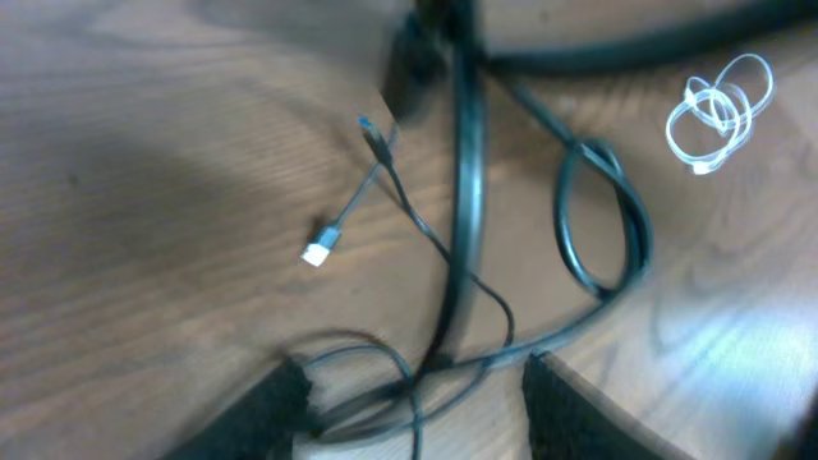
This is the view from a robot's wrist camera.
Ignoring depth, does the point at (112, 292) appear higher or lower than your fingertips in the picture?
Higher
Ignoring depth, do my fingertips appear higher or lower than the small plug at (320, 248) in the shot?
Lower
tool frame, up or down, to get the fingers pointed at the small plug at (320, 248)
Down
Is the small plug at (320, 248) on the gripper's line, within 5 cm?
No
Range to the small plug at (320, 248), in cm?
Approx. 30.5 cm
